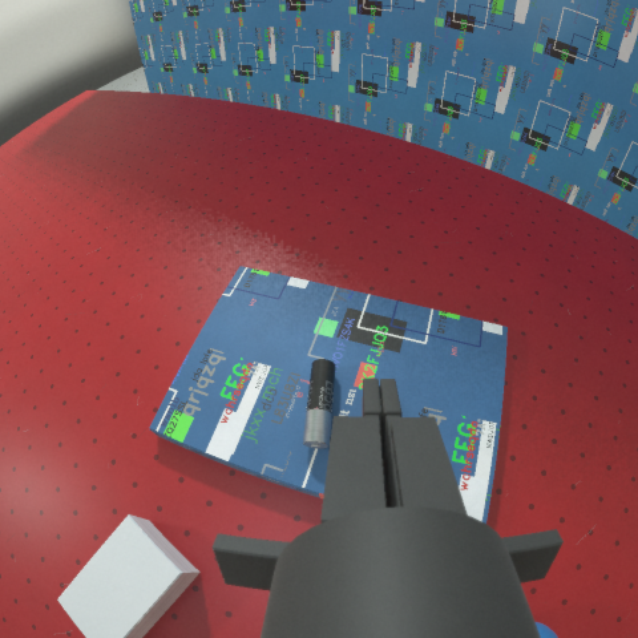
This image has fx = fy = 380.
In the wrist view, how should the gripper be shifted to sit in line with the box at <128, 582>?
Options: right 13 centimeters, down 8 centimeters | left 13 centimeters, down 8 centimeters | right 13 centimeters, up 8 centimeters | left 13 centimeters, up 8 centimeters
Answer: left 13 centimeters, down 8 centimeters
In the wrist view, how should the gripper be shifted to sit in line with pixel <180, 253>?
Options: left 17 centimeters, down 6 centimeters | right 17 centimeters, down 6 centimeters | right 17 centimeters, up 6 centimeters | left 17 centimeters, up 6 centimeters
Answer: left 17 centimeters, up 6 centimeters
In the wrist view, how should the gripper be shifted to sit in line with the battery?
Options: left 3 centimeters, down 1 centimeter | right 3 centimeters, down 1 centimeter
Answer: left 3 centimeters, down 1 centimeter
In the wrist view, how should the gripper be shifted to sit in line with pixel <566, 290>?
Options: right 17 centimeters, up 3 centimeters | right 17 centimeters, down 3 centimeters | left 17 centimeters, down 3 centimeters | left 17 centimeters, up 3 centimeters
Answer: right 17 centimeters, up 3 centimeters
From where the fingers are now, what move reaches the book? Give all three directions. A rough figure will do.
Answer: left 0 centimeters, up 1 centimeter, forward 8 centimeters
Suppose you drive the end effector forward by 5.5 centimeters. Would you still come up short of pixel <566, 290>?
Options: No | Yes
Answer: Yes
